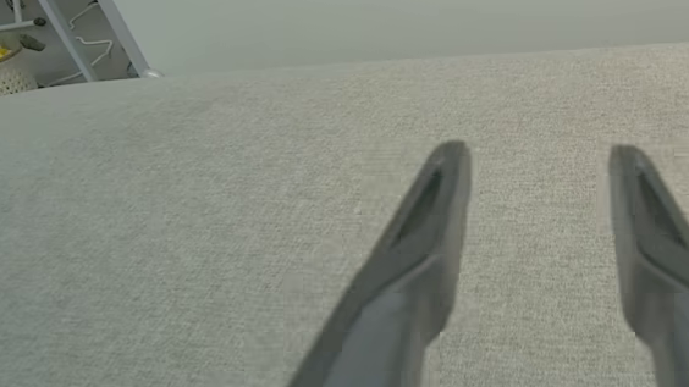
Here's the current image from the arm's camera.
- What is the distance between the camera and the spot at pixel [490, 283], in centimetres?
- about 25.7 cm
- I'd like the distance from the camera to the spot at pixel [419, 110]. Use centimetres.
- about 39.5 cm
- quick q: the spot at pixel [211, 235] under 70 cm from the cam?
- yes
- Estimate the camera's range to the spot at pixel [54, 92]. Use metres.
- about 0.653 m
